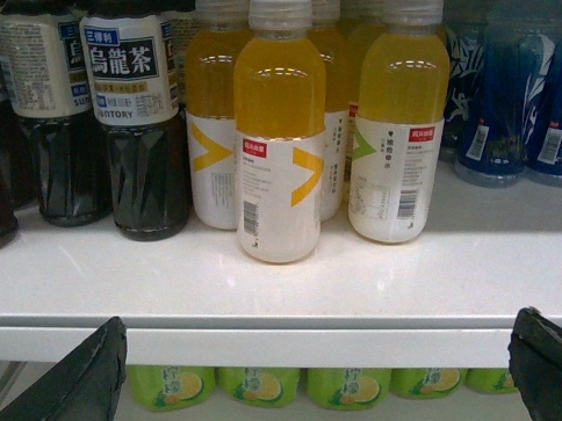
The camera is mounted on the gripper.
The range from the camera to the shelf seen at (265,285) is 33.6 cm.
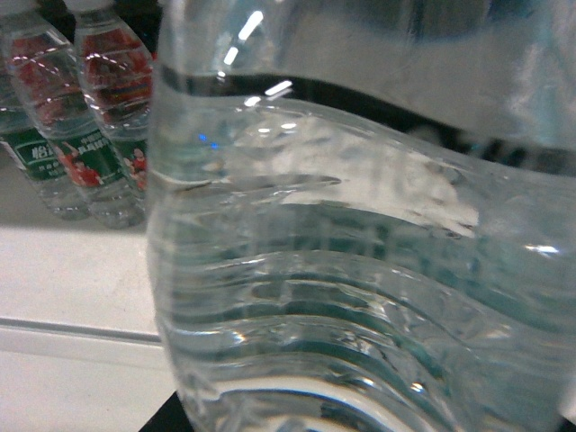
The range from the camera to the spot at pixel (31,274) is 35.2 cm.
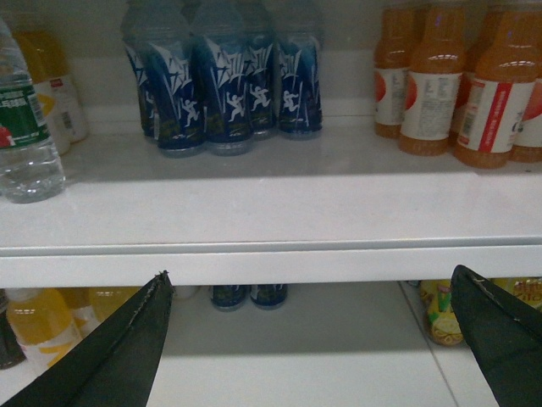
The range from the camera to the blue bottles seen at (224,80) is 41.8 cm.
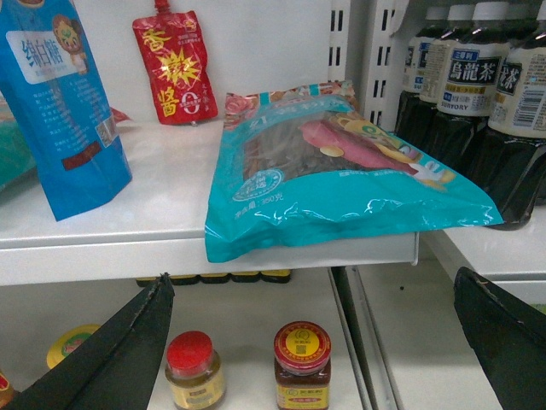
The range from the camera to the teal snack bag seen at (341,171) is 25.8 cm.
